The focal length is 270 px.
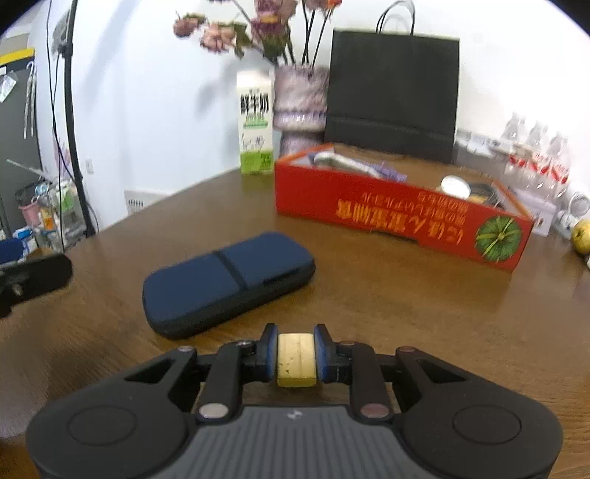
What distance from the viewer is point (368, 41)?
37.5 cm

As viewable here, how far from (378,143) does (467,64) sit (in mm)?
306

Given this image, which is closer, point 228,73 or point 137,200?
point 228,73

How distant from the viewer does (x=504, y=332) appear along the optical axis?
181 millimetres

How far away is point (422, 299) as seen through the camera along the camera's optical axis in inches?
8.75

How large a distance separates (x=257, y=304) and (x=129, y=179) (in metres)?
1.15

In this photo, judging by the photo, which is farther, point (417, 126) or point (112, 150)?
point (112, 150)

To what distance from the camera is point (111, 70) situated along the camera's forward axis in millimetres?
755

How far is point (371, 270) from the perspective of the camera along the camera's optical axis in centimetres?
25.8

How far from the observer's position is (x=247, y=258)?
216 mm

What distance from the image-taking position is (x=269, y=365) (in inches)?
3.71

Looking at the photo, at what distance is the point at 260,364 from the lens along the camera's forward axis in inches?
3.58

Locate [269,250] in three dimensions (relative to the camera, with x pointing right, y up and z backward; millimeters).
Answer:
(-22, 13, -230)

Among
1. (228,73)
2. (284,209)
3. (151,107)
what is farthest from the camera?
(151,107)

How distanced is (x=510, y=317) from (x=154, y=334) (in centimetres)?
30.7

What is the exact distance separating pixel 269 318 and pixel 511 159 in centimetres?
55.1

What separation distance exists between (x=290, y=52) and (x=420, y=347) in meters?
0.55

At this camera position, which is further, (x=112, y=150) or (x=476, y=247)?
(x=112, y=150)

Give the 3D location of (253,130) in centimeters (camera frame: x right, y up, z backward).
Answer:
(-8.7, 27.9, -51.6)

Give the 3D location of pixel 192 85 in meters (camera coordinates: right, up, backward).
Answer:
(-0.324, 0.566, -0.678)

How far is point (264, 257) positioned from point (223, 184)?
336 mm

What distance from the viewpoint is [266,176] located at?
0.54 m

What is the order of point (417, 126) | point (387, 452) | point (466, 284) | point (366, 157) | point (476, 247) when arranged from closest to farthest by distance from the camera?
point (387, 452) < point (466, 284) < point (476, 247) < point (417, 126) < point (366, 157)
